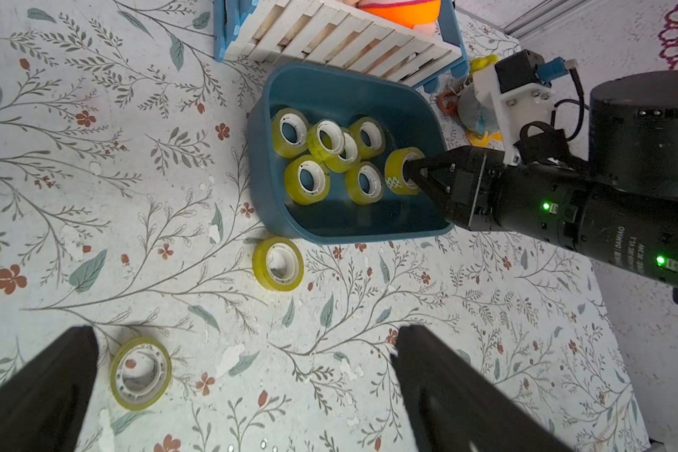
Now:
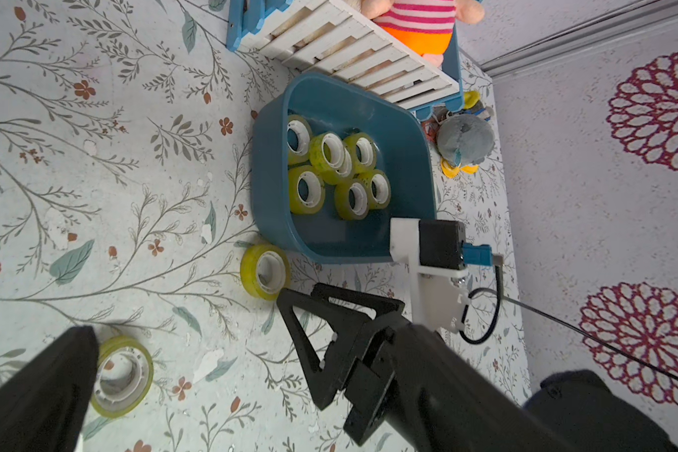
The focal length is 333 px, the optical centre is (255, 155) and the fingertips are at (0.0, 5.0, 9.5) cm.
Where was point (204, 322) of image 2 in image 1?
[221, 318]
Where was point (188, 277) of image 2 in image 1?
[200, 276]
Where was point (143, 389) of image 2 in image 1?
[164, 383]
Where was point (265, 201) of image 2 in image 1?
[263, 195]
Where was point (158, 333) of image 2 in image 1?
[176, 332]
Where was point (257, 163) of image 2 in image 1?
[254, 160]
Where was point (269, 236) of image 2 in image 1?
[275, 229]
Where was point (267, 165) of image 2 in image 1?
[259, 160]
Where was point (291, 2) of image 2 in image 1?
[257, 3]
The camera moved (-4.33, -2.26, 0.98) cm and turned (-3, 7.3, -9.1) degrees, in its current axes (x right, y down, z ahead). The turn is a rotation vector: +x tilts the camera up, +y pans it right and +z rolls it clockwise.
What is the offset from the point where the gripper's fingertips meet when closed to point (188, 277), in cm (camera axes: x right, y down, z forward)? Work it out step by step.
Match in image 1: (200, 276)
Lens distortion: small
Corrected for the turn = (200, 276) rotated by (3, -7.3, 9.1) degrees = (139, 247)
Parallax in x = 139 - 188 = -49 px
Pixels from centre = 139 - 255 = -116 px
Depth = (focal length · move right - pixels from centre · move ahead) / parallax = (333 · (-4.33) - (-116) · 0.98) / (-49) = (-1441.89 - (-113.68)) / (-49) = -1328.21 / (-49) = 27.1 cm
Right of the camera ≈ -5.5 cm
Down from the camera ≈ 9.3 cm
From the fingertips = (right, down, depth) - fingertips = (-5.5, 9.3, 27.1) - (0.0, 5.0, 9.5) = (-5.5, 4.3, 17.6) cm
Between the fingers? no
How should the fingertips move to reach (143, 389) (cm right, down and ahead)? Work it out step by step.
Match in image 1: (164, 383)
Lens distortion: small
Corrected for the turn = (164, 383) rotated by (3, -7.3, 9.1) degrees = (86, 348)
Parallax in x = 86 - 143 = -57 px
Pixels from centre = 86 - 255 = -169 px
Depth = (focal length · move right - pixels from centre · move ahead) / parallax = (333 · (-4.33) - (-169) · 0.98) / (-57) = (-1441.89 - (-165.62)) / (-57) = -1276.27 / (-57) = 22.4 cm
Right of the camera ≈ -7.4 cm
Down from the camera ≈ 14.8 cm
From the fingertips = (right, down, depth) - fingertips = (-7.4, 14.8, 22.4) - (0.0, 5.0, 9.5) = (-7.4, 9.8, 12.9) cm
Between the fingers? no
